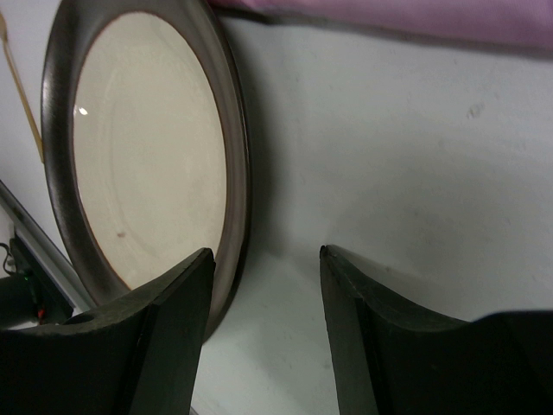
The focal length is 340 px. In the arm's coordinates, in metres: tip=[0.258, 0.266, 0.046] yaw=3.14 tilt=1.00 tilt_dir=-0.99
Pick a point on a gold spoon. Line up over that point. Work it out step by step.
Gold spoon: at (18, 82)
Going straight down, the gripper lands at: (292, 247)
Offset right in the image ≈ -0.389 m
Offset up in the image ≈ 0.147 m
Image right, in the arm's axes = (cos(yaw), sin(yaw)) = (cos(3.14), sin(3.14)) = (-1.000, 0.002)
Image up, in the arm's axes = (-sin(yaw), cos(yaw)) = (-0.002, -1.000)
Move = offset right * image right + offset up * image up = -0.389 * (-1.000, 0.002) + 0.147 * (-0.002, -1.000) = (0.389, -0.148) m
New position = tip + move = (0.258, 0.266) + (0.389, -0.148) = (0.647, 0.118) m
Distance to move = sqrt(0.389^2 + (-0.148)^2) = 0.416 m
Lined up before the move (within 0.02 m)? 0.416 >= 0.02, so no
